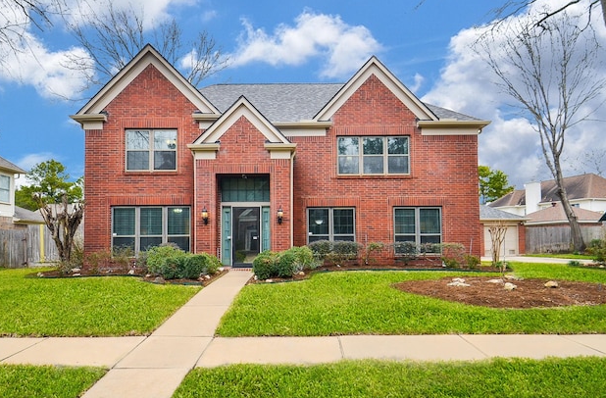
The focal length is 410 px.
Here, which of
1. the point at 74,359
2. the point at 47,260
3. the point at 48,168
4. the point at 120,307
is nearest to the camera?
the point at 74,359

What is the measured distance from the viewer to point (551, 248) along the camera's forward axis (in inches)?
1050

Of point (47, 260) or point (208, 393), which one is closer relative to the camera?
point (208, 393)

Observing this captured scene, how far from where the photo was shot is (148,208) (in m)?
15.3

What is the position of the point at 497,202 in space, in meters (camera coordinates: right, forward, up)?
(21.90, 45.80, -0.38)

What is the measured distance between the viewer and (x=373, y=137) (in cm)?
1594

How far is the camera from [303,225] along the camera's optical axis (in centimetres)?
1560

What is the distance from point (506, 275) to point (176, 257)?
9547 mm

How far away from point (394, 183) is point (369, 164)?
1.24 m

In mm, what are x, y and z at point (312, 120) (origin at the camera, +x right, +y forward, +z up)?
(354, 15483, 3017)

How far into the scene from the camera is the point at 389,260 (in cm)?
1548

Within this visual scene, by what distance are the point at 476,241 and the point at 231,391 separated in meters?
13.5

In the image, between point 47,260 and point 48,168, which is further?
point 48,168

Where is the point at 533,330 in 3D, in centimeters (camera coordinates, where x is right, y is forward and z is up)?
(364, 644, -208)

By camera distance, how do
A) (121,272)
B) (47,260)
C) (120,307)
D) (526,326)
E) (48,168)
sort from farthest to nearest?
(48,168) > (47,260) > (121,272) > (120,307) > (526,326)

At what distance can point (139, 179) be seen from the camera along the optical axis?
15270 mm

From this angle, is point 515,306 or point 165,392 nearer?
point 165,392

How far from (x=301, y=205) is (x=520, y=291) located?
837cm

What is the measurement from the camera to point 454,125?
51.3 ft

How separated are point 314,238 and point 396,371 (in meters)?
11.0

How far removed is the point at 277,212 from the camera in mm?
14085

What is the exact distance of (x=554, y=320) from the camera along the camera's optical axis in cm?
687

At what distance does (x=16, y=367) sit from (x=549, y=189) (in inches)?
1846
